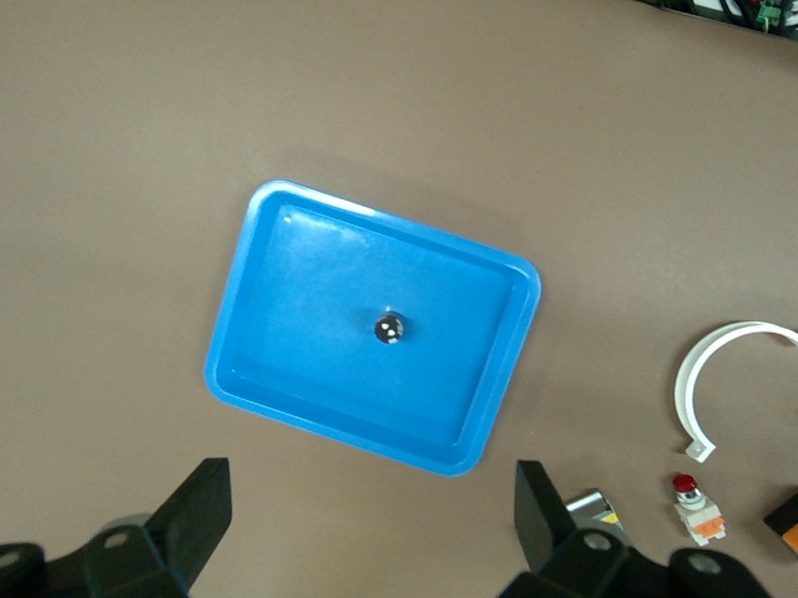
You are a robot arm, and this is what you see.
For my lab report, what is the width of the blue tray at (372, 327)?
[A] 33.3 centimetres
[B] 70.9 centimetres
A
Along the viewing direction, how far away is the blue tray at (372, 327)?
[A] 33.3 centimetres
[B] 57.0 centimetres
B
